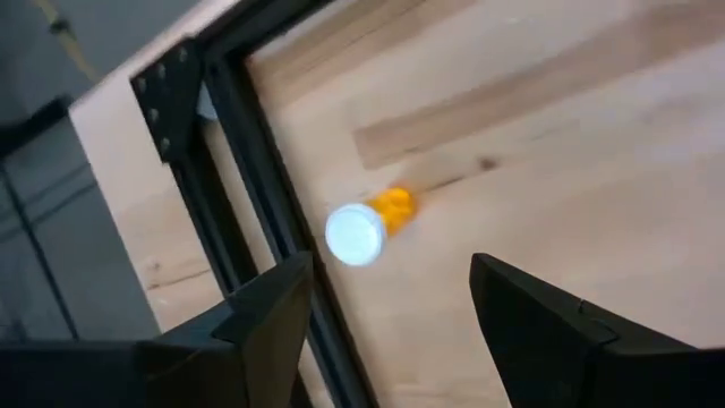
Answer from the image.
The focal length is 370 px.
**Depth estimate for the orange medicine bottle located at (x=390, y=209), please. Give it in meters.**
0.182

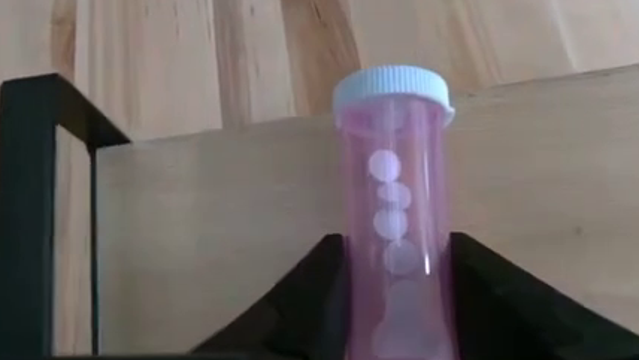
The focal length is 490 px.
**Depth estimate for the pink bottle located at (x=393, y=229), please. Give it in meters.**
0.095

